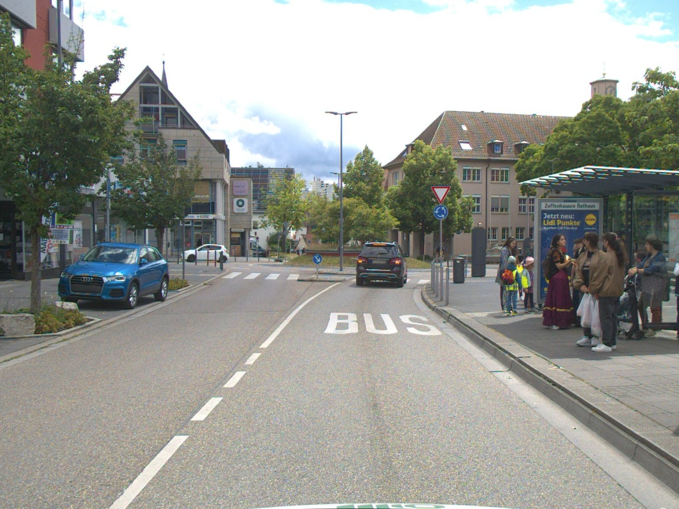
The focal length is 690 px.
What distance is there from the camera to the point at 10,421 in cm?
630

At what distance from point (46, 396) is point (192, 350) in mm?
3252

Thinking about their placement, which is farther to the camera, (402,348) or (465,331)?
(465,331)

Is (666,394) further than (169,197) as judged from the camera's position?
No

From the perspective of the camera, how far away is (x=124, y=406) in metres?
6.87

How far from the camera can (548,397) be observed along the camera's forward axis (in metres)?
7.36

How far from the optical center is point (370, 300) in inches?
810

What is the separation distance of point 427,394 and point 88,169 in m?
9.18

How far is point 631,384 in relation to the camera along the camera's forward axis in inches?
274

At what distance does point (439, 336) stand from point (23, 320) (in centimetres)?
748

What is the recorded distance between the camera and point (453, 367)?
909cm

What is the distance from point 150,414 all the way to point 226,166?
63.6 meters

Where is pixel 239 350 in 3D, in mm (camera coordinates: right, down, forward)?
(-1505, 1387, 10359)

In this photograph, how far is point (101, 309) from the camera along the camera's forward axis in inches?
681

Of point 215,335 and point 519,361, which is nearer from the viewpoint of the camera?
point 519,361

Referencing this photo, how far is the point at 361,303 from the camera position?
19720 millimetres

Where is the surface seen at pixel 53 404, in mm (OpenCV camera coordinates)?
(-2880, 1441, 6974)

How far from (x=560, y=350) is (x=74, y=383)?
6.28 m

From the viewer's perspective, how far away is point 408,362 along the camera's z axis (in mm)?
9569

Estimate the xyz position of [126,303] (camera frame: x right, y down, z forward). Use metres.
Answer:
(-5.43, 1.18, 17.59)

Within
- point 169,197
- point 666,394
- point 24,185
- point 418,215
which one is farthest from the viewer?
point 418,215

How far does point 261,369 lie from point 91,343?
168 inches

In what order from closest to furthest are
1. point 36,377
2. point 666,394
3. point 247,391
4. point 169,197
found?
point 666,394, point 247,391, point 36,377, point 169,197
